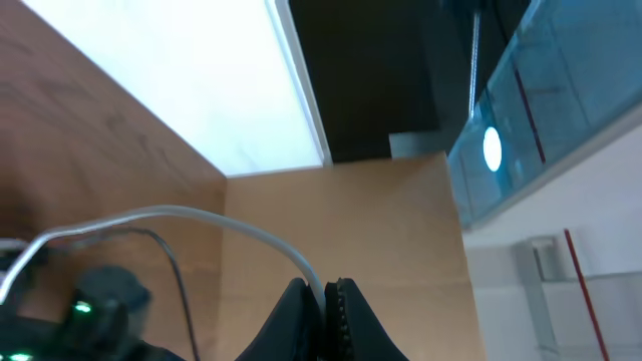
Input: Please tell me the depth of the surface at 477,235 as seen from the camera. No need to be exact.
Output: ~2.61 metres
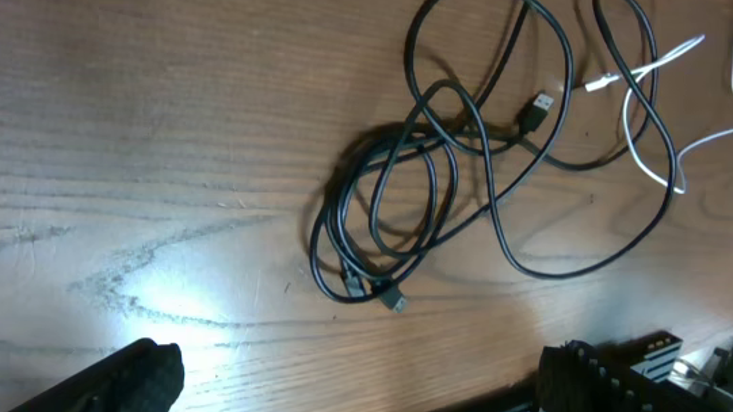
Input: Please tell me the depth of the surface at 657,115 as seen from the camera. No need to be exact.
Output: ~0.39 metres
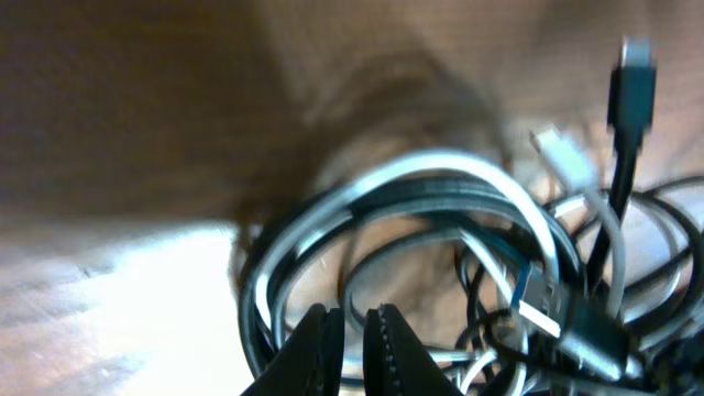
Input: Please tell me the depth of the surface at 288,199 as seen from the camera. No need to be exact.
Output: ~0.11 metres
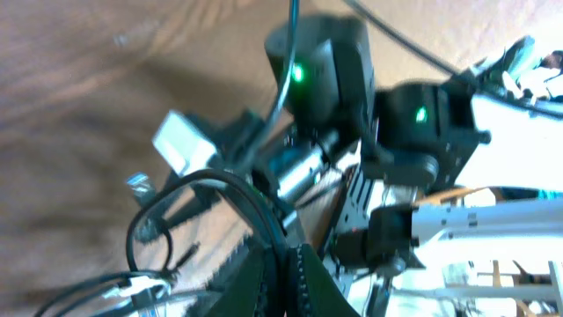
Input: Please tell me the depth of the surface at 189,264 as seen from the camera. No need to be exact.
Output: ~0.35 metres
